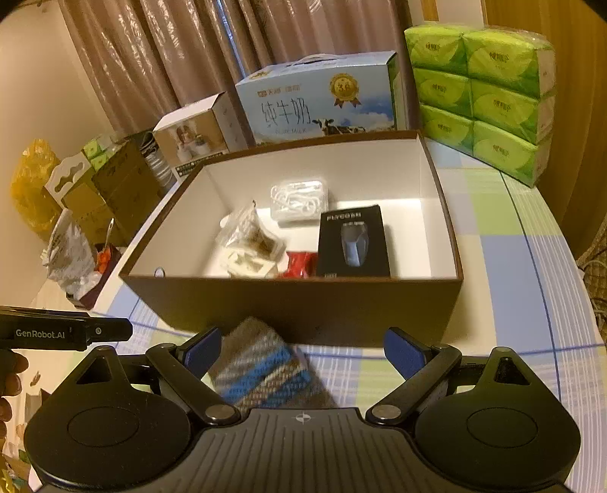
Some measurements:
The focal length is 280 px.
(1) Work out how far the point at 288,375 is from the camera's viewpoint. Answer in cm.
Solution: 24.4 centimeters
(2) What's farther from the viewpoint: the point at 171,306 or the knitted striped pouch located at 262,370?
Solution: The point at 171,306
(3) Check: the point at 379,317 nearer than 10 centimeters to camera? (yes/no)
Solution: No
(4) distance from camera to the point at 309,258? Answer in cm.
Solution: 35.1 centimeters
